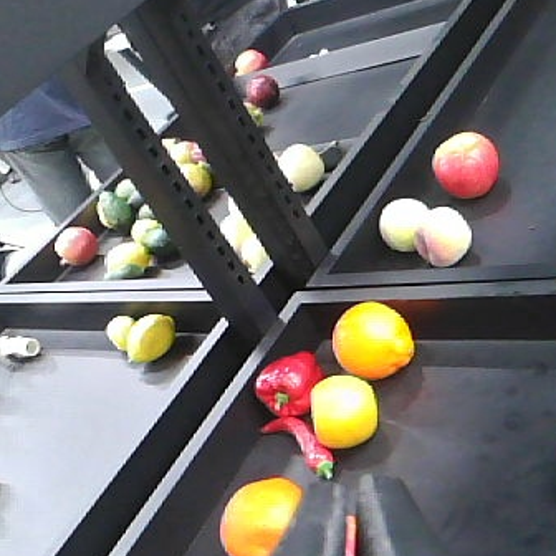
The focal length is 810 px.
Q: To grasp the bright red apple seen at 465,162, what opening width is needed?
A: 0.097 meters
